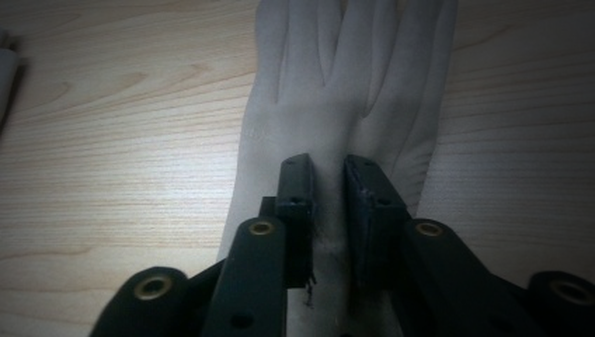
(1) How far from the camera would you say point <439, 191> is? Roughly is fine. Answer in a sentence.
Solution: Relative to the camera, point <439, 191> sits at a depth of 11cm.
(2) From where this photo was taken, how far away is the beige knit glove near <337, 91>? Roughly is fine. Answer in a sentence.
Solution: The z-distance from the camera to the beige knit glove near <337, 91> is 12cm.
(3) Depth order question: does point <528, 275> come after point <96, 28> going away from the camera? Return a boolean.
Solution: False
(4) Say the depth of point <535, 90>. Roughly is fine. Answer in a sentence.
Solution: From the viewpoint of this photo, point <535, 90> is 12cm away.
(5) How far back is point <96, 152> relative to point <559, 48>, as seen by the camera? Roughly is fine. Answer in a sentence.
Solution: Compared with point <559, 48>, point <96, 152> is farther from the lens by 3cm.
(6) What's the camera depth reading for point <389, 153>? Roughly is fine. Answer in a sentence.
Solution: From where the picture was taken, point <389, 153> is about 10cm away.
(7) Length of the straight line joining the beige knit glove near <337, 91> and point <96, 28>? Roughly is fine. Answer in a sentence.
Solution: The Euclidean distance from the beige knit glove near <337, 91> to point <96, 28> measures 18cm.
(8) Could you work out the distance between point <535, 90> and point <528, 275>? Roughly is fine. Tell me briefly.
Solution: Straight-line distance, point <535, 90> to point <528, 275>: 7cm.
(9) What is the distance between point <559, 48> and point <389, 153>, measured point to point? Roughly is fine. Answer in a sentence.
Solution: The distance separating point <559, 48> and point <389, 153> is roughly 9cm.
